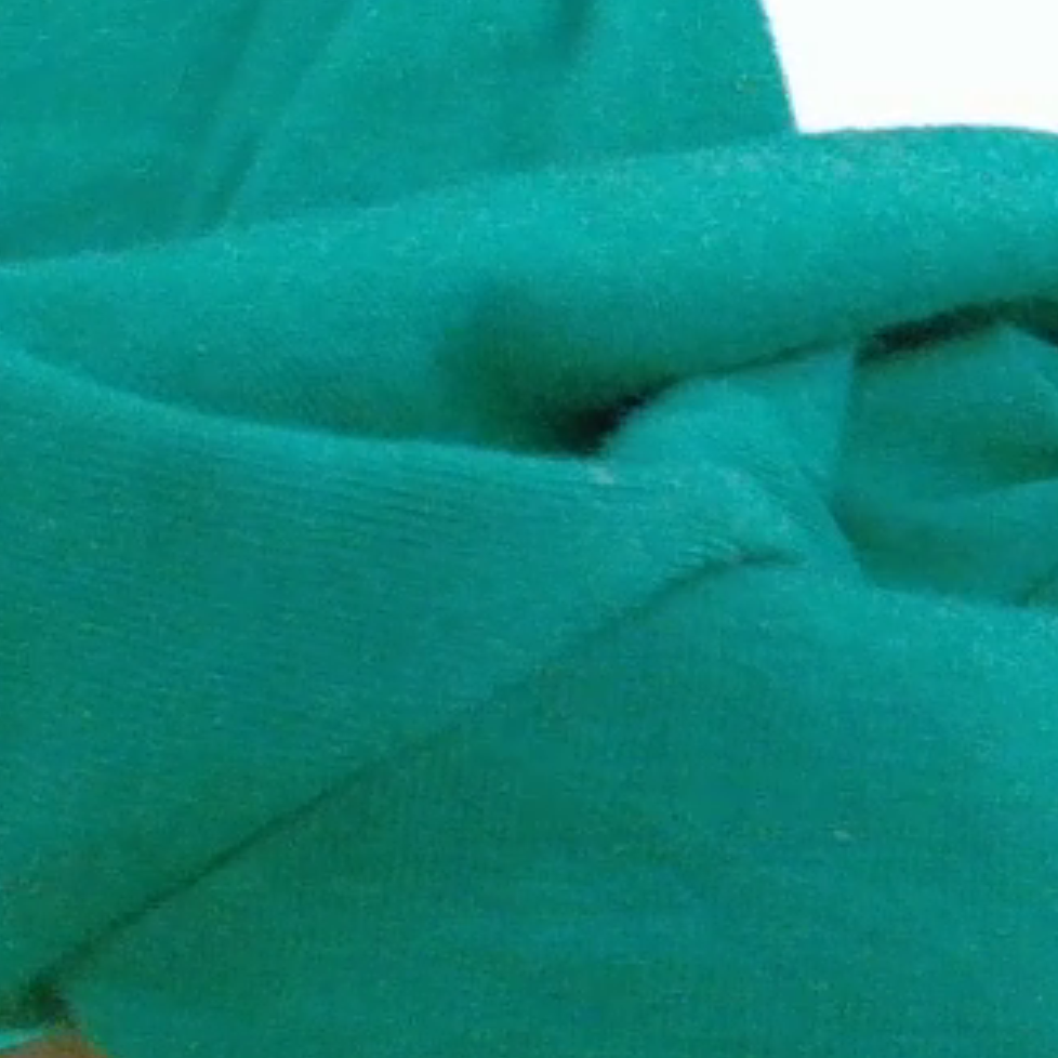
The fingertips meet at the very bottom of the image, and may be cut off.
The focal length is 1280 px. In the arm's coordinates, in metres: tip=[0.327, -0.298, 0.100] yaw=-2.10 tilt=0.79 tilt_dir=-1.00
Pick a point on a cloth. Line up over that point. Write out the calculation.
Cloth: at (679, 676)
Spot straight below the gripper: (566, 1048)
Gap right in the image ≈ -0.005 m, after correcting for the viewing angle (in raw pixels, the point is right of the landing spot)
Gap up in the image ≈ 0.024 m
Image right, in the arm's axes = (cos(yaw), sin(yaw)) = (cos(-2.10), sin(-2.10)) = (-0.505, -0.863)
Image up, in the arm's axes = (-sin(yaw), cos(yaw)) = (0.863, -0.505)
Move = gap right × image right + gap up × image up = -0.005 × (-0.505, -0.863) + 0.024 × (0.863, -0.505) = (0.023, -0.008) m
New position = tip + move = (0.327, -0.298) + (0.023, -0.008) = (0.350, -0.306) m
Distance to move = √(0.023² + (-0.008)²) = 0.024 m
Lined up before moving (within 0.02 m)? 0.024 ≥ 0.02, so no
